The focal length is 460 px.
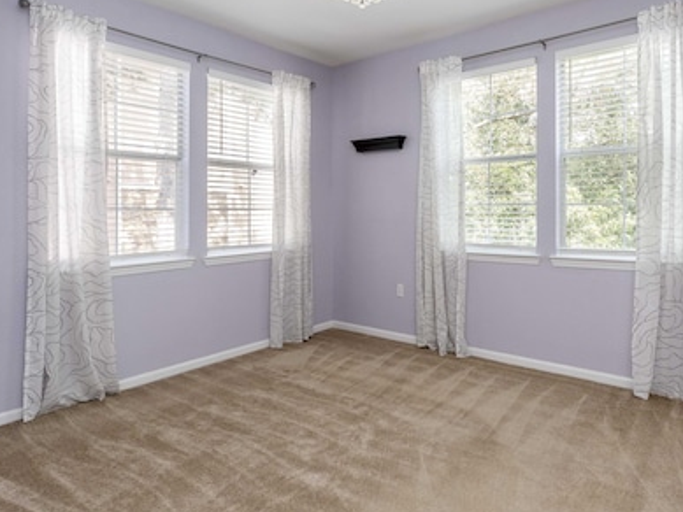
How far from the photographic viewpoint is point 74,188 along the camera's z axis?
316 cm

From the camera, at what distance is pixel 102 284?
3301 mm

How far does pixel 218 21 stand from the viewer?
3659 millimetres

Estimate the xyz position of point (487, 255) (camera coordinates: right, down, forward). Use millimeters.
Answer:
(1194, -14, 3591)

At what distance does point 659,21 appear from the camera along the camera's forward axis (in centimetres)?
244

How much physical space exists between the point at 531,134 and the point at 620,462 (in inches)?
88.7

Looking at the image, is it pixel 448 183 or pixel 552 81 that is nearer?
pixel 552 81

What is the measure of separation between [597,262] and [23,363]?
361 centimetres

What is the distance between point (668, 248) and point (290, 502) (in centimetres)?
250

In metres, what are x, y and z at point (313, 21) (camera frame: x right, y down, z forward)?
(-0.20, -1.85, 3.54)

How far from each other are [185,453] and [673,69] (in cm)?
347

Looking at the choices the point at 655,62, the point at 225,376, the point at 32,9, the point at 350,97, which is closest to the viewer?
the point at 655,62

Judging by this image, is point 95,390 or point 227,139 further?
point 227,139

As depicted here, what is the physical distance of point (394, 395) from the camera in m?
3.10

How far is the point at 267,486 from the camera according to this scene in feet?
7.28

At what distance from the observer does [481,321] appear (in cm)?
368

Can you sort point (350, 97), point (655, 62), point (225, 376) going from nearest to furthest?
point (655, 62) < point (225, 376) < point (350, 97)

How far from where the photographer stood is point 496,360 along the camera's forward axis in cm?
360

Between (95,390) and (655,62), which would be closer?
(655,62)

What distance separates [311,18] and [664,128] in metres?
2.64

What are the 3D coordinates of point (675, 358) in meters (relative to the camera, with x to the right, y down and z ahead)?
(2.08, 0.64, 2.62)

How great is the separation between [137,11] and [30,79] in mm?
870

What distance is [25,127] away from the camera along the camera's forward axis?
3.01 meters
